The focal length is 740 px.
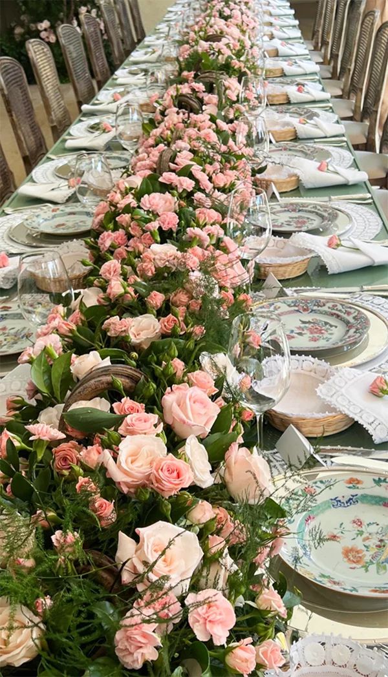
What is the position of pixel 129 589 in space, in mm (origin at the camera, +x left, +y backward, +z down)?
(51, -582, 198)

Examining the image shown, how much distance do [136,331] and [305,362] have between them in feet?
1.30

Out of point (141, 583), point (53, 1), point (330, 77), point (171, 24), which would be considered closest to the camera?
point (141, 583)

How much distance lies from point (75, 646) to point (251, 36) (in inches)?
116

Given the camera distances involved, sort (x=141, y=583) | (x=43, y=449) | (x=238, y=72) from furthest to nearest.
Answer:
(x=238, y=72) > (x=43, y=449) > (x=141, y=583)

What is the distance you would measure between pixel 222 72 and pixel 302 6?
6.93 meters

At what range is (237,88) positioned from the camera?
2.10 m

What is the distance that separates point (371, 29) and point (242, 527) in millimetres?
3836

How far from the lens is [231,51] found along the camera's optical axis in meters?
2.53

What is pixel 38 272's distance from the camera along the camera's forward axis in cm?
118

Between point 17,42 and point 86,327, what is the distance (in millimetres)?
7605

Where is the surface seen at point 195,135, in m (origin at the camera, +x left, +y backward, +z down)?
(0.00, -1.65, -0.45)

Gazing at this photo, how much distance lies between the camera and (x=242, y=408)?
2.85ft

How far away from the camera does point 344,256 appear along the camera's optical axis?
1.60 metres

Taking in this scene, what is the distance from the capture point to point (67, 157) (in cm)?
248

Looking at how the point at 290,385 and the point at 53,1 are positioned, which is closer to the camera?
the point at 290,385

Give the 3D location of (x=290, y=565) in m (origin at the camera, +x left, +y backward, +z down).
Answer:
(-0.11, -0.85, 0.26)

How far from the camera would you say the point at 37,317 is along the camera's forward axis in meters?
1.25

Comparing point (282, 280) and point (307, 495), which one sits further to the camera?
point (282, 280)

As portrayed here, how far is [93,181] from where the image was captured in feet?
5.62

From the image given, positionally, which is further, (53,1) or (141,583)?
(53,1)

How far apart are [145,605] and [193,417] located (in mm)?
213

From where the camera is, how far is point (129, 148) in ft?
7.14
